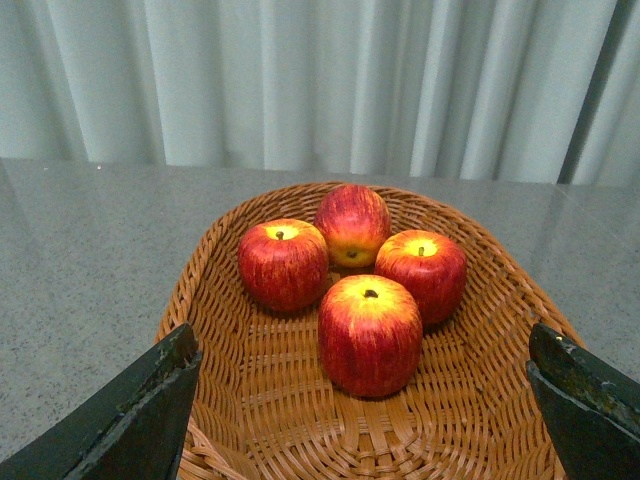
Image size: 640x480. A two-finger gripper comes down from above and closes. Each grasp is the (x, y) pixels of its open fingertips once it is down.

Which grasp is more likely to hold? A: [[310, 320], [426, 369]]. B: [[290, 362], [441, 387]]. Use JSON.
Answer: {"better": "A", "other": "slips"}

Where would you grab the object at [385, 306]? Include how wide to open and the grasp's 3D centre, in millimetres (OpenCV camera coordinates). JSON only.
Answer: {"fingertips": [[301, 327], [437, 347]], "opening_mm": 89, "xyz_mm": [31, 60, 260]}

